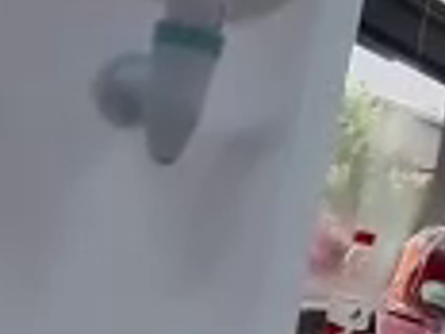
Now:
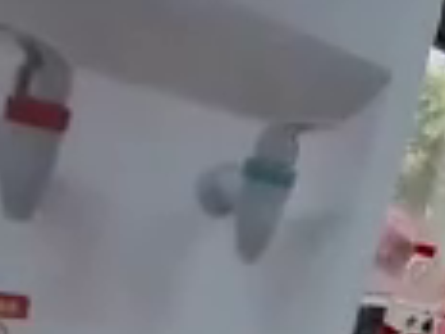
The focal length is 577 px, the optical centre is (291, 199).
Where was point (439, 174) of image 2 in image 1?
[364, 184]
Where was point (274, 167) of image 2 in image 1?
[194, 27]
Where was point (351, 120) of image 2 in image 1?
[285, 8]
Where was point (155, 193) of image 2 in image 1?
[43, 89]
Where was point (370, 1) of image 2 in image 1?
out of view
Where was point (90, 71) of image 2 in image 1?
out of view
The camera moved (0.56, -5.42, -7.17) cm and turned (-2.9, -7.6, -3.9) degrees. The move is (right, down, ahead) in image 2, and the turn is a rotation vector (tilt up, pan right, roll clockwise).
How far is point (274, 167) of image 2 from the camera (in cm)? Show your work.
Match in image 1: (194, 27)
Lens distortion: too large to triangulate
Depth by eye ≈ 26.4 cm
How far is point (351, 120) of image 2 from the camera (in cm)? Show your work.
Match in image 1: (285, 8)
Lens distortion: too large to triangulate
Depth by eye ≈ 31.4 cm
